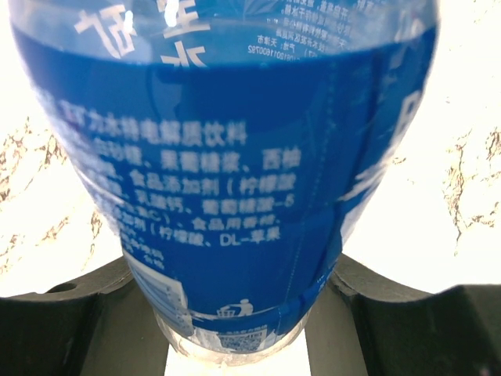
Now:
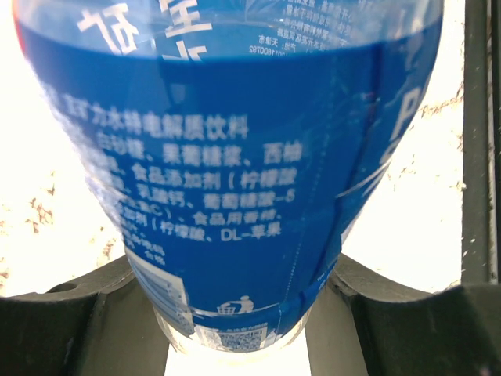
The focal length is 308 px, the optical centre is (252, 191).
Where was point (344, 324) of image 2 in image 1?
on the gripper
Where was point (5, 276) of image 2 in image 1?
[3, 196]
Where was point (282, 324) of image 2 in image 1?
on the gripper
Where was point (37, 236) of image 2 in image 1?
[46, 166]
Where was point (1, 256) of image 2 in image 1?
[7, 176]
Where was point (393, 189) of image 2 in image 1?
[456, 237]
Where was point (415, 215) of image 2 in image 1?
[476, 277]
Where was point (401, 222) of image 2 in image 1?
[456, 280]
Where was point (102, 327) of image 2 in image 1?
on the gripper
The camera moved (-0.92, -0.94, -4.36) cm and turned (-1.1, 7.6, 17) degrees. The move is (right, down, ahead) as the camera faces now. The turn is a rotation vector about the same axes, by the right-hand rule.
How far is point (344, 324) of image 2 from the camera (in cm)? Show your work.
Same point in image 1: it moves with the camera, so can't triangulate
Estimated depth ≈ 7.6 cm
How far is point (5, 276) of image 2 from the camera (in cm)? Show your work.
Same point in image 1: (3, 196)
Lens distortion: small
Without the rotation = (3, 196) rotated by (1.1, -7.6, -17) degrees = (-58, 279)
Disparity in x = -58 - 5 = -63 px
Pixels from centre = -58 - 252 = -310 px
Depth = (focal length · move right - pixels from centre · move ahead) / disparity = (308 · (-0.92) - (-310) · (-4.36)) / (-63) = (-283.36 - 1351.6) / (-63) = -1634.96 / (-63) = 26.0 cm
